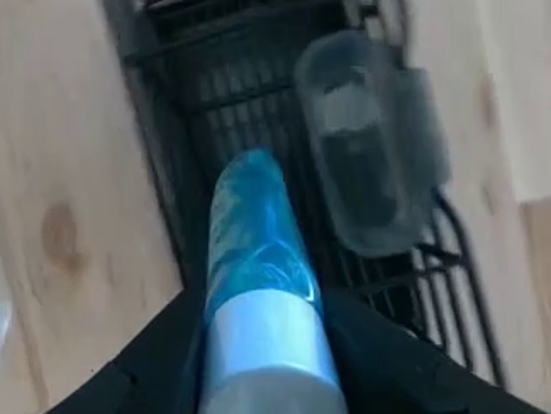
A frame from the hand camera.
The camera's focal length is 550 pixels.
[request] distance from camera to the point at [372, 114]? Measure in mm. Digits only.
[reply] 149
[request] Is the point at [156, 223] at a shallower depth than the point at [385, 160]? (yes/no)
[reply] no
[request] Which of these two is further from the camera: the point at [226, 313], the point at [453, 338]?
[reply] point at [453, 338]
[request] For this image, determine the depth of the point at [292, 77]. Measure in mm. Digits only.
[reply] 228
[request] Distance of the point at [156, 223] relative to the point at [453, 338]? Measure in mm. Digits only.
[reply] 137
